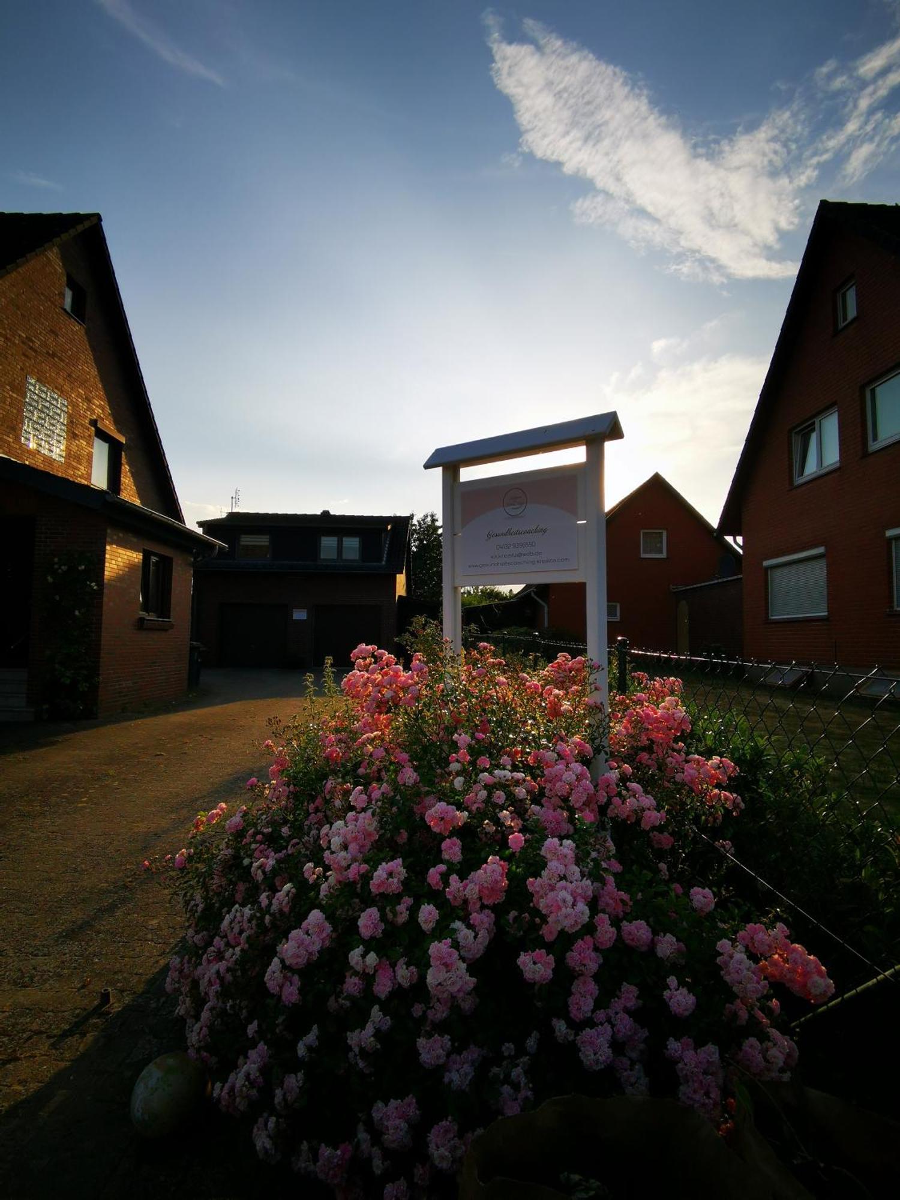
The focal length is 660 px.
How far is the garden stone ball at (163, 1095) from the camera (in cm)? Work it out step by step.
Edge pixels: (167, 1054), (167, 1137)
Real span ≈ 24.2 cm
Apparent span = 1137 - 1054 = 83 px
Depth = focal length * real span / apparent span = 660 * 24.2 / 83 = 192.4 cm
